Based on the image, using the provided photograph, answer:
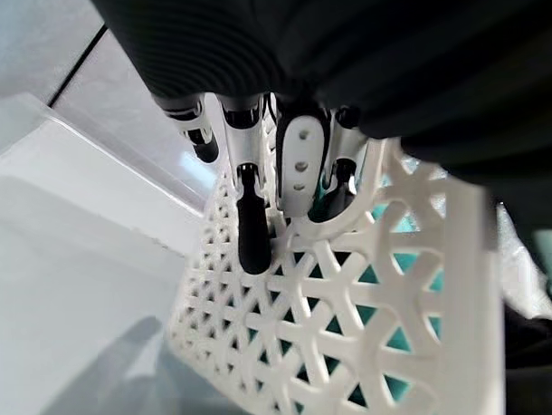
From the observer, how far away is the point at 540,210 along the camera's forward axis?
5.9cm

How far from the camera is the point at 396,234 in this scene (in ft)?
0.330

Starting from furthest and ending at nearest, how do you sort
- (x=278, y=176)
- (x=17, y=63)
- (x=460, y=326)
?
(x=17, y=63) → (x=278, y=176) → (x=460, y=326)

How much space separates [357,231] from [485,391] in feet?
0.206

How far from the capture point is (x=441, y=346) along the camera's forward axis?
7.7cm

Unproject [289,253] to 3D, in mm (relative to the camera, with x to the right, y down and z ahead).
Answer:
(7, 23, 141)

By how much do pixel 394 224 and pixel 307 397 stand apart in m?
0.076

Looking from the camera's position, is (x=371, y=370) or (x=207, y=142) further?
(x=207, y=142)

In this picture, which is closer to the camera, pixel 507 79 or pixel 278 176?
pixel 507 79

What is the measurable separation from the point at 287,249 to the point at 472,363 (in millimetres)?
88

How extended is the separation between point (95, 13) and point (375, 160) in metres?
0.469

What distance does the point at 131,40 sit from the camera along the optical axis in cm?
6.7

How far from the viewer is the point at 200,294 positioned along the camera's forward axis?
19.2 centimetres

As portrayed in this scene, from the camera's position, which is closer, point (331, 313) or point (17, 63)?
point (331, 313)

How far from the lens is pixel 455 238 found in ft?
0.264

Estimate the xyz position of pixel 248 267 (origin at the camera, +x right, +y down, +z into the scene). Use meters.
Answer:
(-0.014, 0.030, 0.138)

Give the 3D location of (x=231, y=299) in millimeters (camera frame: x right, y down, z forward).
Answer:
(-27, 55, 165)

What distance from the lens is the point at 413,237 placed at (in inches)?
3.68

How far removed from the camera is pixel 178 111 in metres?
0.107

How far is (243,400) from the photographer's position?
13.6cm

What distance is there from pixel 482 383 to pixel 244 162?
0.110 meters

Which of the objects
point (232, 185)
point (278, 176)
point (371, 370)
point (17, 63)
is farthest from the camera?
point (17, 63)

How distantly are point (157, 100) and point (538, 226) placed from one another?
0.113 meters
